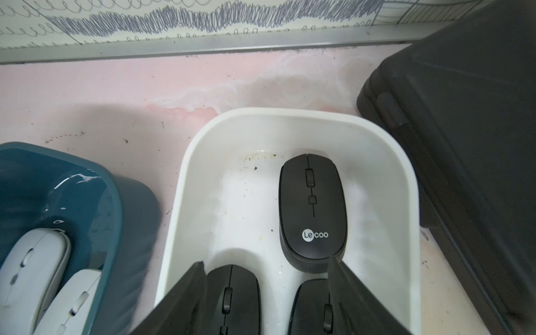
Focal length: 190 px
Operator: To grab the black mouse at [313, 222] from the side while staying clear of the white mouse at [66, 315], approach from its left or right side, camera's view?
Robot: Right
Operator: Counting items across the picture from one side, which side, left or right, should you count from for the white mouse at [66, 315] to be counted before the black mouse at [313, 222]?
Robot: Left
